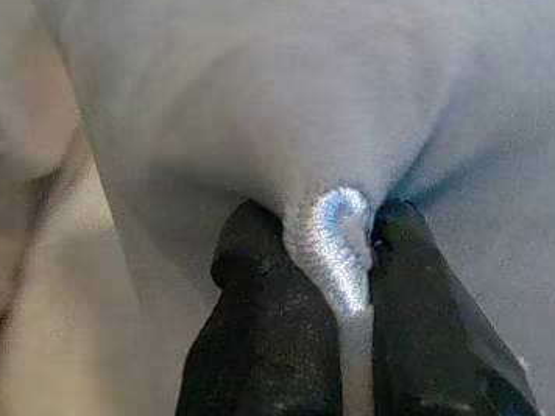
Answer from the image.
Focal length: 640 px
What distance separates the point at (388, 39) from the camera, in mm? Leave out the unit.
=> 101
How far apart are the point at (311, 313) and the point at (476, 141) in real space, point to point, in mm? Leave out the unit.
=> 52
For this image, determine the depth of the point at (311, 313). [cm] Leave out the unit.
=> 7
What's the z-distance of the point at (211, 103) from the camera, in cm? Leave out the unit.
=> 10
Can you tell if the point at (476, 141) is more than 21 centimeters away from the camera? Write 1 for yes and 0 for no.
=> 0
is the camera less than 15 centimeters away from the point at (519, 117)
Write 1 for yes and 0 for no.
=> 1
